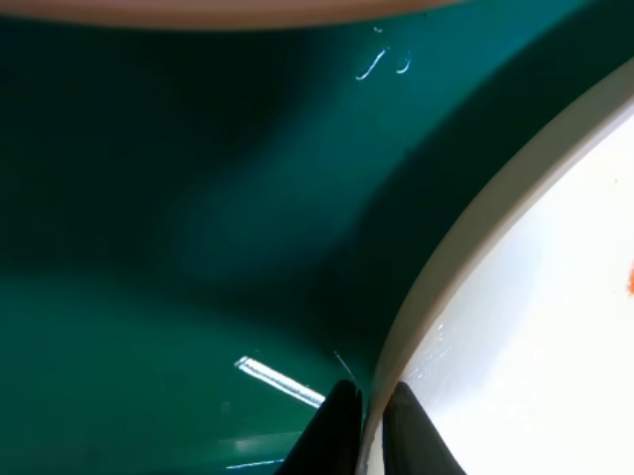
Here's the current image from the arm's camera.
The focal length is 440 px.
The lateral correction needed for the tray at pixel [139, 244] is to the left.
The distance from the fingertips to the smeared plate at pixel [614, 338] is 67 mm.
From the hand camera's perspective, the tray at pixel [139, 244] is offset from the gripper centerline by 38 mm up.
